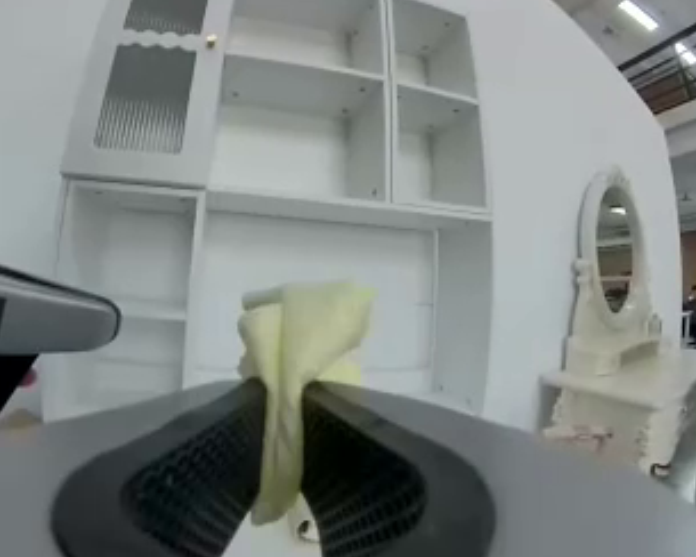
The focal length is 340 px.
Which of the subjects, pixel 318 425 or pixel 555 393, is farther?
pixel 555 393

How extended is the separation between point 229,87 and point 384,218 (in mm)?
539

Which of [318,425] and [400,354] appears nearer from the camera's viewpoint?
[318,425]

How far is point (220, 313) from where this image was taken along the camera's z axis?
2.925 feet

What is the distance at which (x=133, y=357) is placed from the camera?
0.777m

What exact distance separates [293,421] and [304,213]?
787 mm

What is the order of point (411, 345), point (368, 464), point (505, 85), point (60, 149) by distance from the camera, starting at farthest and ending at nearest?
point (505, 85)
point (411, 345)
point (60, 149)
point (368, 464)

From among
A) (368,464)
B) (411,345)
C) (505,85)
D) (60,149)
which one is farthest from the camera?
(505,85)

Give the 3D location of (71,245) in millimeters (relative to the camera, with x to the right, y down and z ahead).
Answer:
(-547, -48, 550)

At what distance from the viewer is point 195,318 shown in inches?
24.81

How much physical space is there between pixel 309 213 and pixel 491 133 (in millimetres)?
835

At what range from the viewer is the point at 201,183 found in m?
0.609

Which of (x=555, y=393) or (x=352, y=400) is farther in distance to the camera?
(x=555, y=393)

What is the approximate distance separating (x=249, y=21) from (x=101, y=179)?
0.731 m

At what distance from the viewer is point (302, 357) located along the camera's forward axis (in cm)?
10.9

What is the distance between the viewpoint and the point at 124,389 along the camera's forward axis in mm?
766

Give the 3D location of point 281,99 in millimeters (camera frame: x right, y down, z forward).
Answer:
(-172, -492, 848)

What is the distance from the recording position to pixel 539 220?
129.2cm

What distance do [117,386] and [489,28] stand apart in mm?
1914

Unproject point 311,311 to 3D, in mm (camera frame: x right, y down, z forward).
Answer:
(-12, 11, 114)

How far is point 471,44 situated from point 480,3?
71.4 cm

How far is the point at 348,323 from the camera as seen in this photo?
0.115 m

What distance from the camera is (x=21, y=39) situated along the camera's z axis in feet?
2.022
